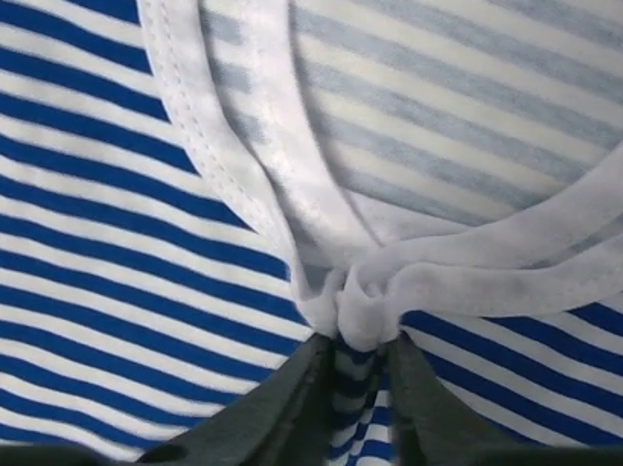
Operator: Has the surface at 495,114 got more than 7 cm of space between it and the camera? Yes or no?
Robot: Yes
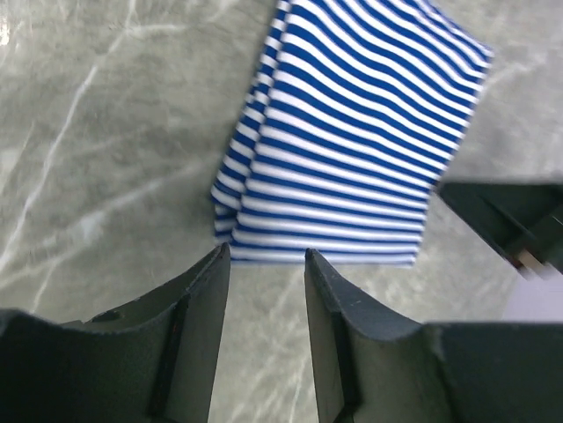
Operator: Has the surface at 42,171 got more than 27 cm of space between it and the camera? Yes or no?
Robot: No
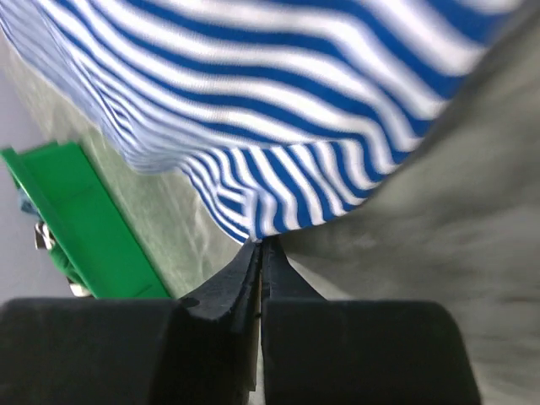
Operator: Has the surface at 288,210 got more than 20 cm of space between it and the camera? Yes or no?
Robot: No
